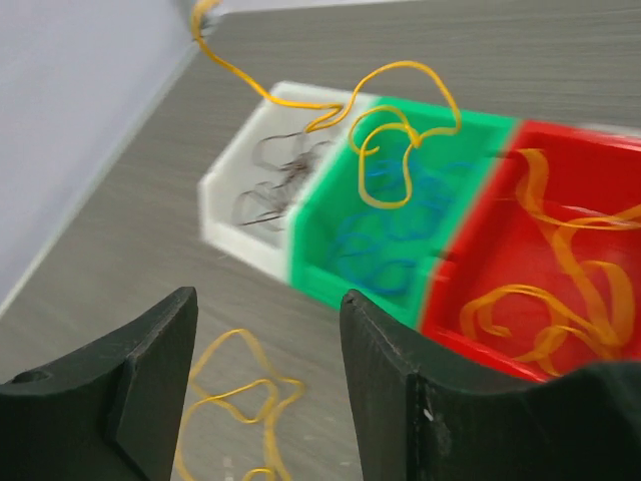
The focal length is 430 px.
- straight-line distance the surface at (324, 340) to the surface at (128, 37) (inches): 24.9
- straight-line distance the surface at (557, 143) to the surface at (495, 188) (inches): 2.2
- straight-line distance the surface at (398, 257) to the surface at (412, 417) (inches): 12.7
